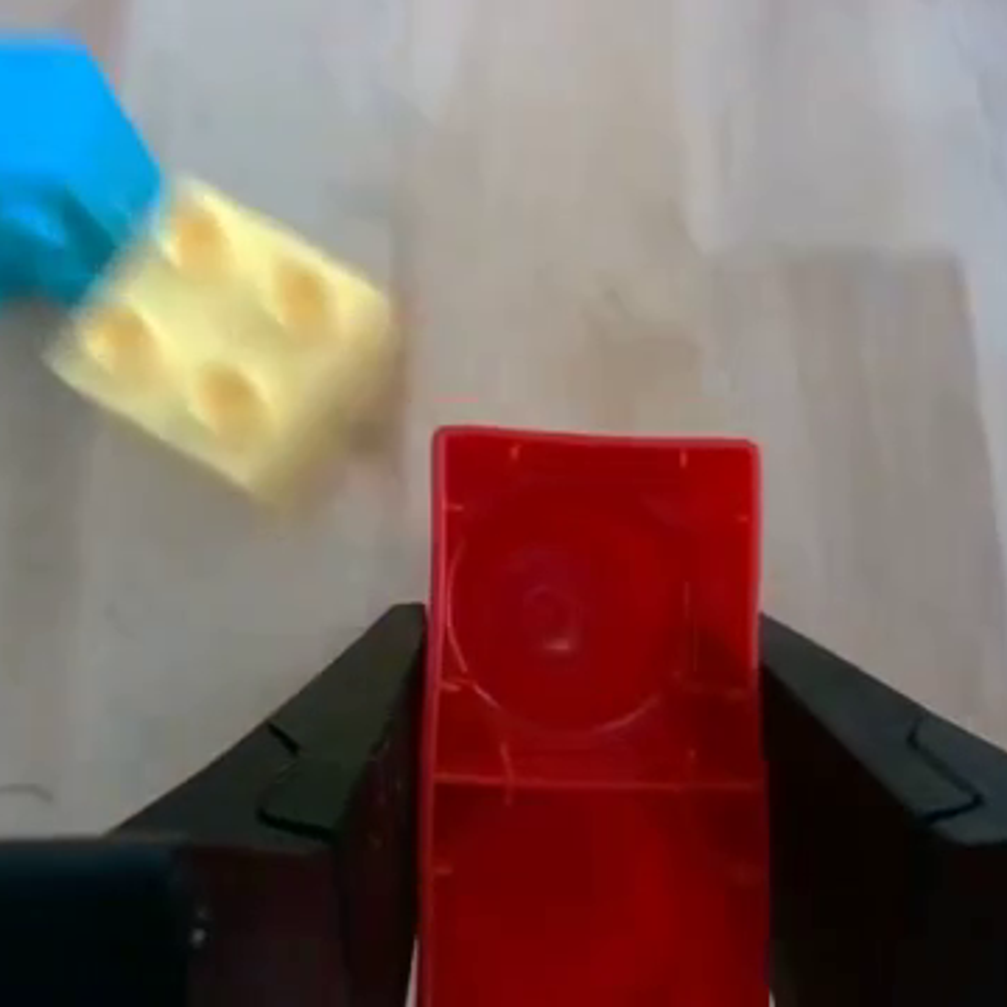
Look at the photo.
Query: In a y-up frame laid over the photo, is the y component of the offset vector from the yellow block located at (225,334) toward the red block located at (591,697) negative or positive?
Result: negative
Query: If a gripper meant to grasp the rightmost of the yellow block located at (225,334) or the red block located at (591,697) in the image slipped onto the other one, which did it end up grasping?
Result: the yellow block
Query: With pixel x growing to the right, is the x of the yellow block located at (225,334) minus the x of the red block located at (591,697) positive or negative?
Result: negative
